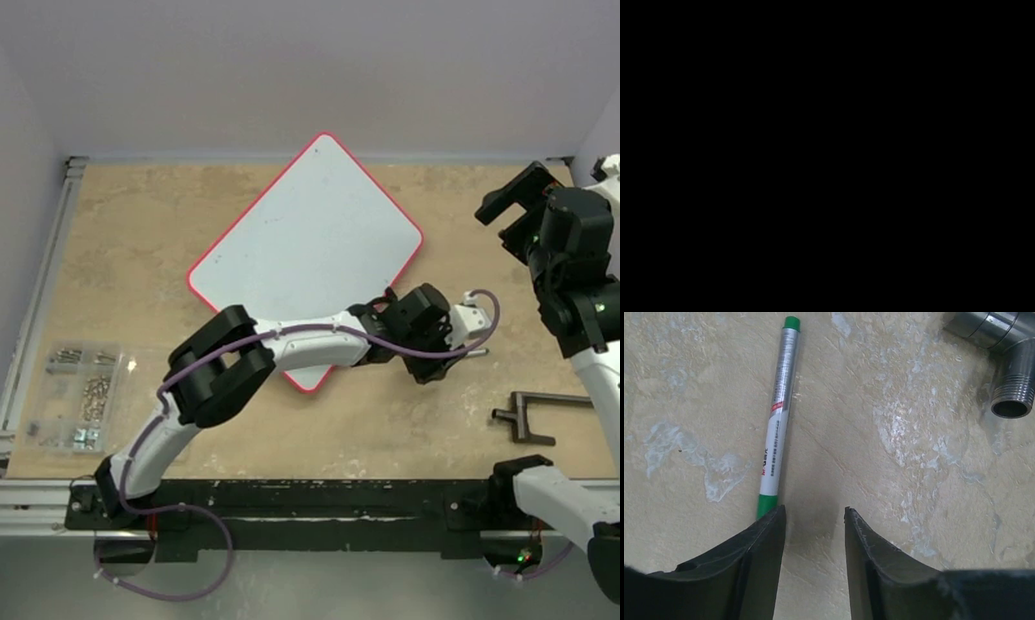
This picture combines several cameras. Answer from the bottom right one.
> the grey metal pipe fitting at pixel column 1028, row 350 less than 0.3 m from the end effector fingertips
Yes.
